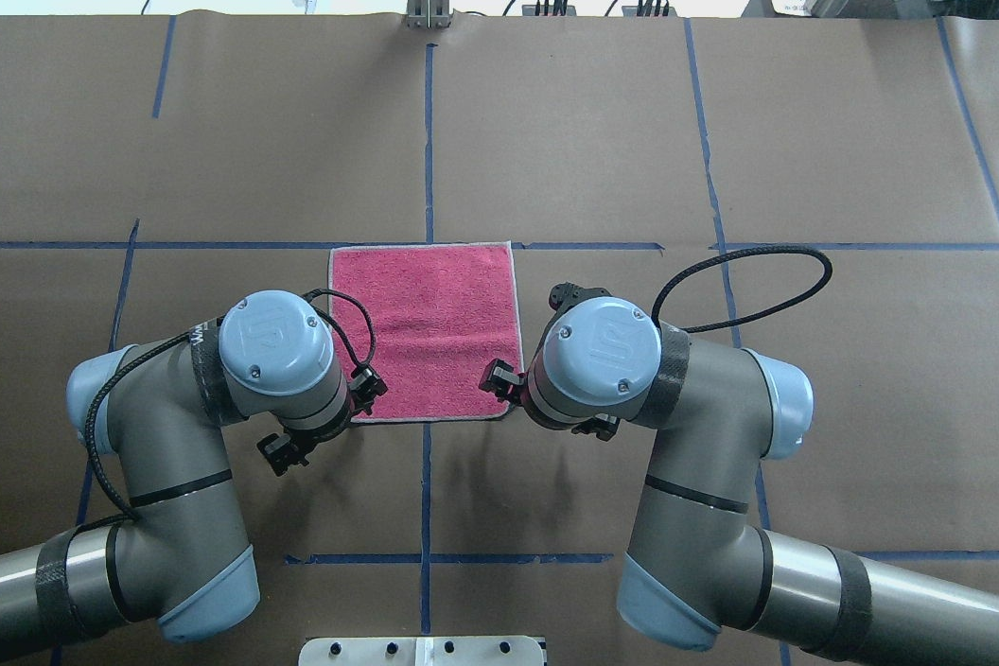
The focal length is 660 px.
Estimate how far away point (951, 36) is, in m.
1.031
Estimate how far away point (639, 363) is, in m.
0.456
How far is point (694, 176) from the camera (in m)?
0.938
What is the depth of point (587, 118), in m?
0.976
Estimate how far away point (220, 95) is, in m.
0.979
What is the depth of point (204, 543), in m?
0.482
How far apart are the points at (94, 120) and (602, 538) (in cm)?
91.0
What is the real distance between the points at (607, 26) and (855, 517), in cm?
77.5
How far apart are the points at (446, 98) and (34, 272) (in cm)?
61.8
